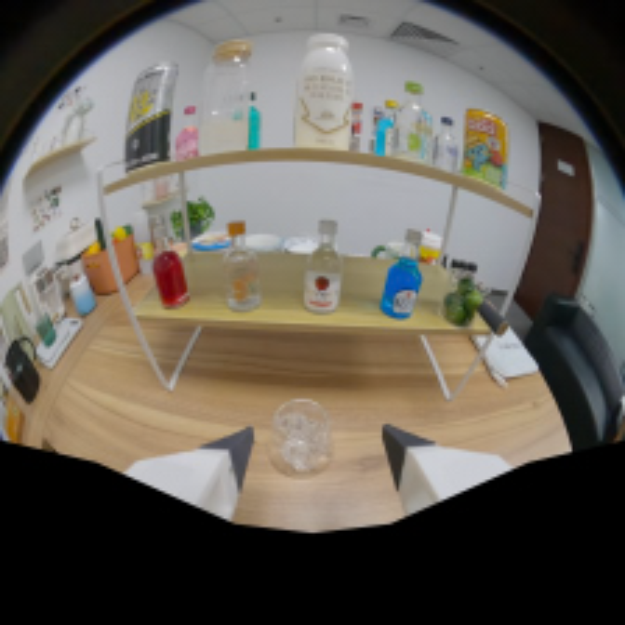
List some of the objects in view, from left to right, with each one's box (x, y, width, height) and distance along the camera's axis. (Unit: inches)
two-tier wooden shelf: [98, 148, 438, 251]; 13.6 in
red liquor bottle: [153, 226, 37, 84]; 9.4 in
green potted plant: [170, 195, 45, 45]; 48.4 in
clear liquor bottle: [223, 220, 39, 92]; 9.2 in
clear glass with ice: [268, 399, 64, 78]; 9.0 in
clear liquor bottle: [304, 220, 39, 92]; 9.3 in
blue liquor bottle: [379, 229, 42, 89]; 9.6 in
clear liquor bottle: [432, 117, 26, 56]; 9.3 in

